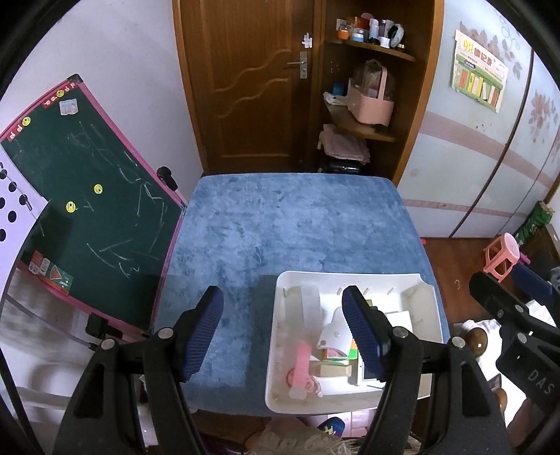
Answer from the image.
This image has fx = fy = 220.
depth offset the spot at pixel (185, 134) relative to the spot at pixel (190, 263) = 75.9 cm
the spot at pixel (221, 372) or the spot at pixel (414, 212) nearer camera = the spot at pixel (221, 372)
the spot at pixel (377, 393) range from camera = 28.8 cm
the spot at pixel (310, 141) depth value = 140.7 cm
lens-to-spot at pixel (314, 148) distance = 145.3 cm
